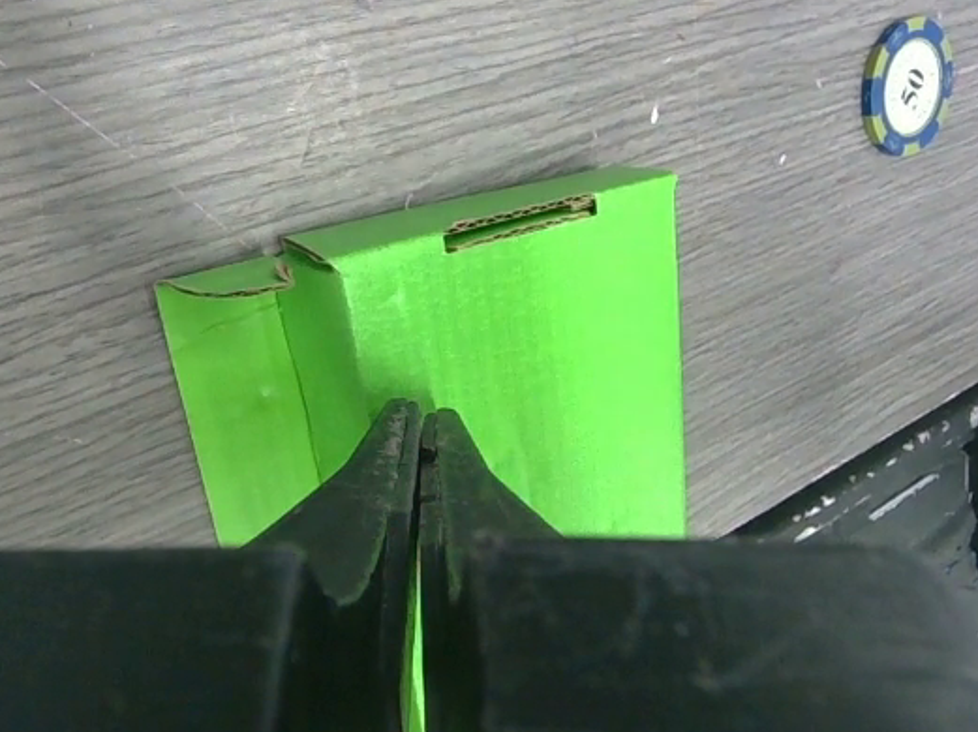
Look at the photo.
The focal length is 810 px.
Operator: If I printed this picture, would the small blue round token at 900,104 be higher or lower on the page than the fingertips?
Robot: Higher
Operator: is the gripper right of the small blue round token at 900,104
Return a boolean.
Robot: False
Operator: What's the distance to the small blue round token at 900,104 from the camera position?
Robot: 23.7 cm
